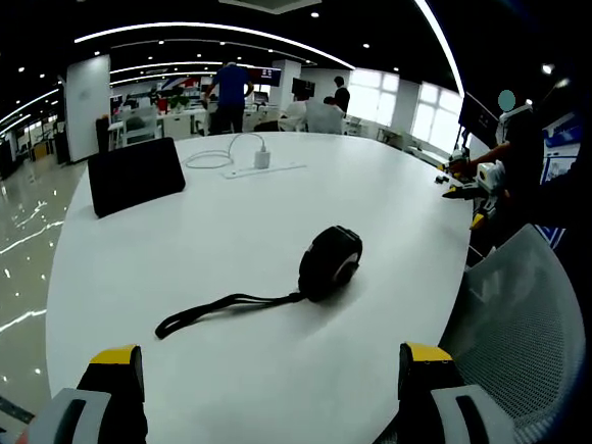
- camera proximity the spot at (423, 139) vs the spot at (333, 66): the spot at (423, 139)
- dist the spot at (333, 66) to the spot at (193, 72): 4.42 meters
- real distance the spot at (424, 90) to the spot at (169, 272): 6.40 meters
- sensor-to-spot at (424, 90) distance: 4.20 meters
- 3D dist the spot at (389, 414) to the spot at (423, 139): 6.07 meters
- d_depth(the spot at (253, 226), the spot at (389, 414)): 0.24 meters
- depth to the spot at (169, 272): 0.26 meters
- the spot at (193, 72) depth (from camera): 5.07 meters
